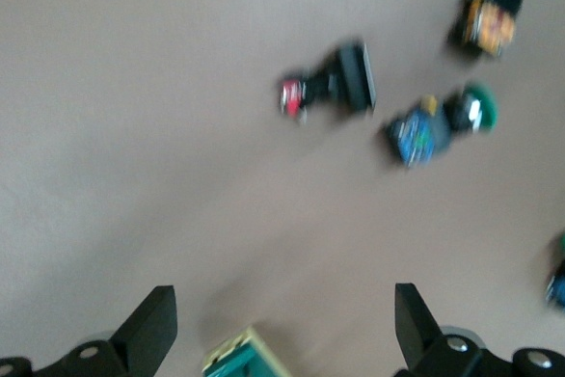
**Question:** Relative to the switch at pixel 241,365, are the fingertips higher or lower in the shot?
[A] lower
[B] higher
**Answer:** B

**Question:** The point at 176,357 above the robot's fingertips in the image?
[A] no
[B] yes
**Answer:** A

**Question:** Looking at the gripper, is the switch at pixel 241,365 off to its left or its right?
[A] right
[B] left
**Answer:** B

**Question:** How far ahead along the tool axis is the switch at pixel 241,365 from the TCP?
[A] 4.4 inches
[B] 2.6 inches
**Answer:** A

